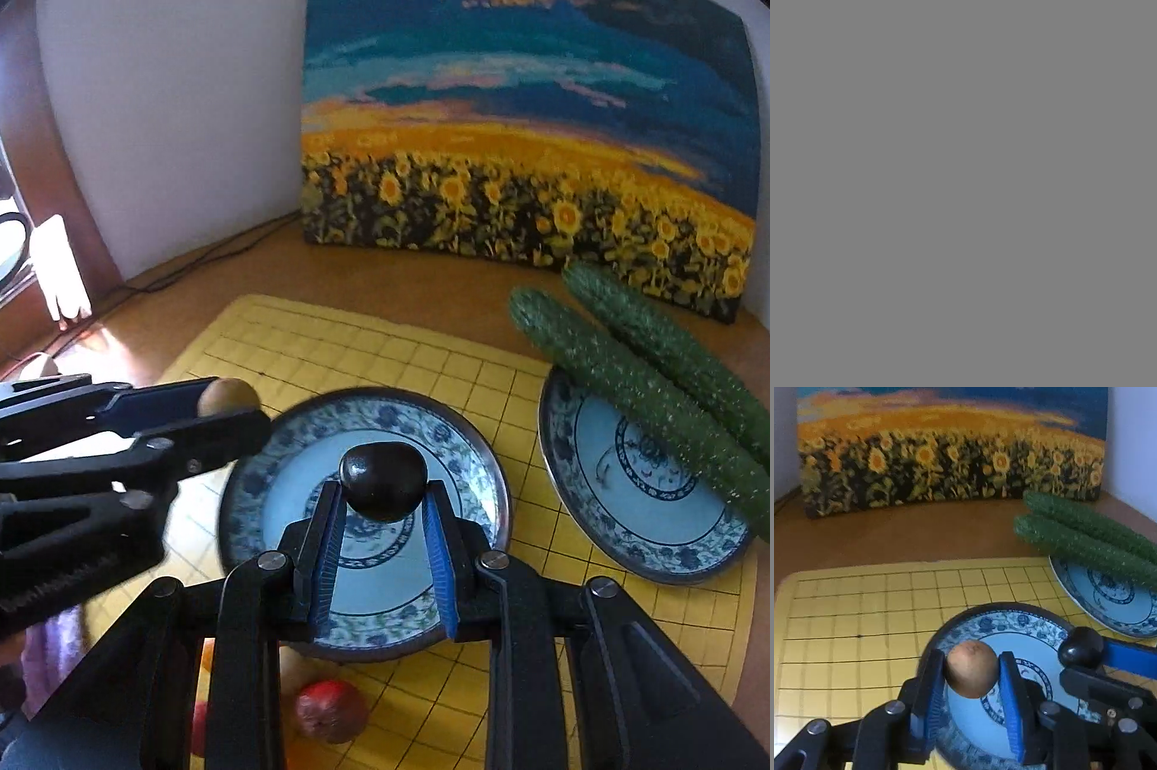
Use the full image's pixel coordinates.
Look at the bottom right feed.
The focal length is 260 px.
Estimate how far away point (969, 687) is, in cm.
10.6
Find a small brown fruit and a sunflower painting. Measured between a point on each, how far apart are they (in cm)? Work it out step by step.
Small brown fruit: at (971, 668), depth ≈ 10.6 cm
Sunflower painting: at (951, 408), depth ≈ 27.5 cm
Difference in the image plane ≈ 27.1 cm
Depth difference = 27.5 − 10.6 = 16.9 cm
Total distance = √(difference in the image plane² + depth difference²) = √(27.1² + 16.9²) = 31.9 cm
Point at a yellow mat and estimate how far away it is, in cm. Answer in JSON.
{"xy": [844, 624], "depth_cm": 19.9}
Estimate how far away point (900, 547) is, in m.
0.271
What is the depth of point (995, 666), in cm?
11.0
